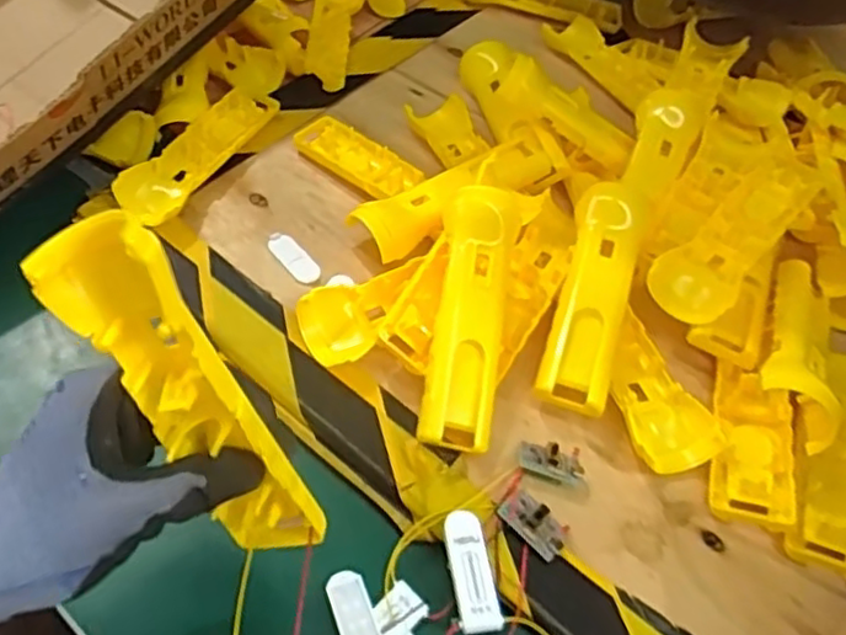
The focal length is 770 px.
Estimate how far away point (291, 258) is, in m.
0.551
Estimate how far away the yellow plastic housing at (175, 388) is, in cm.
29.4
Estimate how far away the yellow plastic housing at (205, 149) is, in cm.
60.4
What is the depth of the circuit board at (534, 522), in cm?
42.1
